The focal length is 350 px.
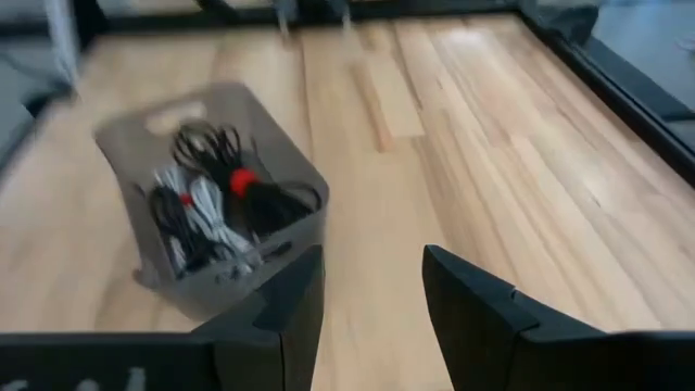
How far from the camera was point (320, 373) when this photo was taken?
0.248 metres

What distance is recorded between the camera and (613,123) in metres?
0.434

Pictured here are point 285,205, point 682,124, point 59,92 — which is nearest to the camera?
point 285,205

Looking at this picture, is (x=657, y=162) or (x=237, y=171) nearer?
(x=237, y=171)

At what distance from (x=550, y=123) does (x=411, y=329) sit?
1.066 feet

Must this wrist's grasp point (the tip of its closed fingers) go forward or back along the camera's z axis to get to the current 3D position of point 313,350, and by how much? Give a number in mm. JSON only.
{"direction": "back", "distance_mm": 24}

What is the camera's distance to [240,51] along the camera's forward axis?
548 millimetres

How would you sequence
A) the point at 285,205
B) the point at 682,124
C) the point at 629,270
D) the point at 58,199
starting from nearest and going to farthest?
1. the point at 285,205
2. the point at 629,270
3. the point at 58,199
4. the point at 682,124

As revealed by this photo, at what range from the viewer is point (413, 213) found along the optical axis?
0.341 m

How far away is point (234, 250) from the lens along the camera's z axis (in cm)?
27.9

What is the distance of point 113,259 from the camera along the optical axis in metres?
0.308

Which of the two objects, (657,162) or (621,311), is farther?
(657,162)

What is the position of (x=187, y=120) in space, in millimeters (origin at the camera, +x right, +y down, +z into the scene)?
(-154, -77, 342)

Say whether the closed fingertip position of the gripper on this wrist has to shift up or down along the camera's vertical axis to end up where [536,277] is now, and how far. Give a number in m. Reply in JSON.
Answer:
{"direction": "down", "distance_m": 0.047}

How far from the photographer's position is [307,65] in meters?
0.520

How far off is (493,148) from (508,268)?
6.23 inches

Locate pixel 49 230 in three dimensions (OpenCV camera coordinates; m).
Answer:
(-0.277, 0.029, 0.326)

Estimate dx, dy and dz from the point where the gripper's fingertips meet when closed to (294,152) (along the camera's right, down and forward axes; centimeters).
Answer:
(-5.2, -5.7, 17.9)

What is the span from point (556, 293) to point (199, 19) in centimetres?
63.7

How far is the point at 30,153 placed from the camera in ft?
1.294

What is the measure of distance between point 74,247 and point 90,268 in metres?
0.033

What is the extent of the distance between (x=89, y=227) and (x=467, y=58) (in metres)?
0.534

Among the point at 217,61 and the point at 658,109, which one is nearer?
the point at 217,61

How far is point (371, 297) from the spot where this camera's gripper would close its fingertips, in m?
0.187

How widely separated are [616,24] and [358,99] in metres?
3.106

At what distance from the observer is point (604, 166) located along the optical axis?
1.259ft

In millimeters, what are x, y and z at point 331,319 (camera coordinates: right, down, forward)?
(-11, 93, 273)
